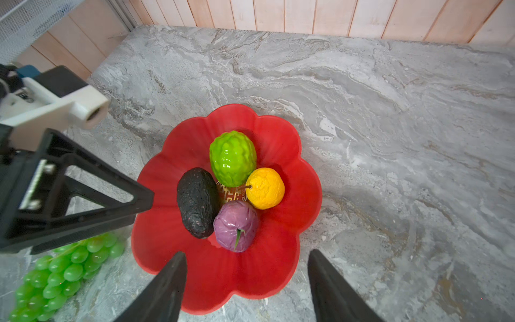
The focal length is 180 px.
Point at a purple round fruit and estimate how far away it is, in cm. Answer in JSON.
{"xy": [235, 226], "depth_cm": 20.4}
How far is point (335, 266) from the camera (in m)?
0.214
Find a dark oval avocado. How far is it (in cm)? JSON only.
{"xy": [197, 202], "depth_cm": 23.2}
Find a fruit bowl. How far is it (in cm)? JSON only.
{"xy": [167, 251], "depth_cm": 22.9}
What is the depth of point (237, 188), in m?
0.281
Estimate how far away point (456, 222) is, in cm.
20.7
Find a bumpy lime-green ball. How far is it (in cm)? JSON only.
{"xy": [232, 159], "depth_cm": 23.1}
